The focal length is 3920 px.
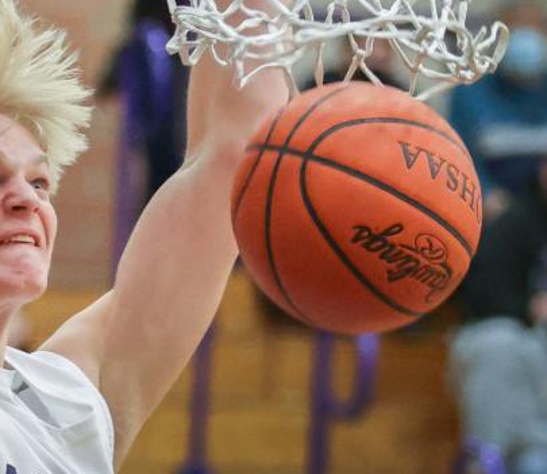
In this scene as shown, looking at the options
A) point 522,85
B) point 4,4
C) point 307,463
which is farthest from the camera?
point 522,85

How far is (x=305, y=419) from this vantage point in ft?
43.6

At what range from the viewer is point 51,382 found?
5167 millimetres

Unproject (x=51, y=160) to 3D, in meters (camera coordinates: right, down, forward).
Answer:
(-0.29, -0.10, 5.21)

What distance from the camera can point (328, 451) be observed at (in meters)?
12.8

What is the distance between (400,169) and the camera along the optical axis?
537 cm

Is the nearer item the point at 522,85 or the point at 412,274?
the point at 412,274

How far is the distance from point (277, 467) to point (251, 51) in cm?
747

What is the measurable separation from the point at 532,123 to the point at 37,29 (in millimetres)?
9009

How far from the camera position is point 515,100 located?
48.7 ft

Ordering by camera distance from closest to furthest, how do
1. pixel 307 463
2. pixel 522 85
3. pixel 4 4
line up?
pixel 4 4 → pixel 307 463 → pixel 522 85

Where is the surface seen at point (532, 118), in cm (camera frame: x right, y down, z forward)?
(98, -45, 1486)

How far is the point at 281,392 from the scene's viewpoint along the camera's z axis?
44.7ft

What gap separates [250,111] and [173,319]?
16.3 inches

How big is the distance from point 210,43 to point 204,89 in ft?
1.01

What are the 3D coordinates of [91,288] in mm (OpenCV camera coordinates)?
(-800, 225, 17236)

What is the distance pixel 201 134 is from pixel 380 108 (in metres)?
0.35

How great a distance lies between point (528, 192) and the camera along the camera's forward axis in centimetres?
1378

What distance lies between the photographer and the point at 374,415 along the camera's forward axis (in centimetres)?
1349

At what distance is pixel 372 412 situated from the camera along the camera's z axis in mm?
13505

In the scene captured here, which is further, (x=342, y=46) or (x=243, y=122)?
(x=342, y=46)

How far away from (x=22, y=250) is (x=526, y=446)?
7265mm

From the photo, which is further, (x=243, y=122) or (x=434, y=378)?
(x=434, y=378)
